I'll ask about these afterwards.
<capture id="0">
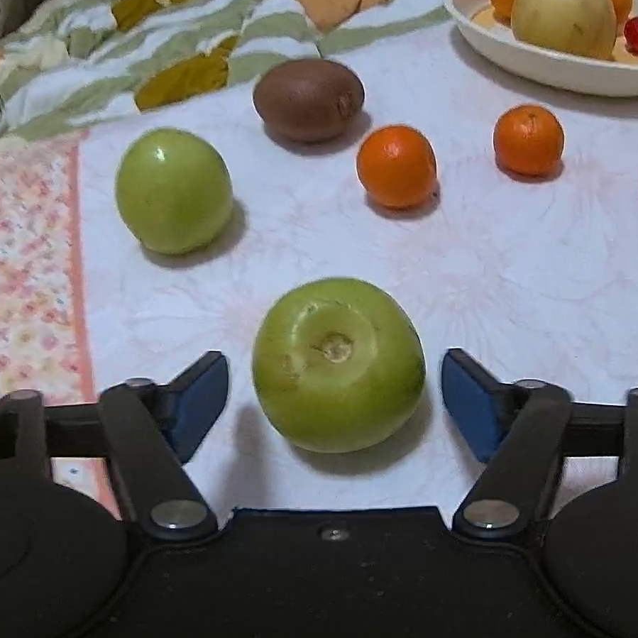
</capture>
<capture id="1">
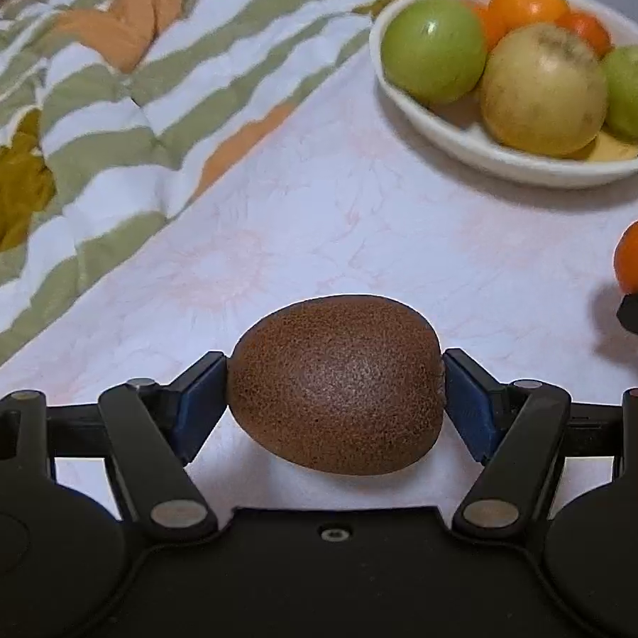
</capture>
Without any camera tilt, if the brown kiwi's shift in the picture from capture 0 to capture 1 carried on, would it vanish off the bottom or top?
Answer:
Bottom
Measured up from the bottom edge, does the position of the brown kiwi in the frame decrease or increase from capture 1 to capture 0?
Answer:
Increase
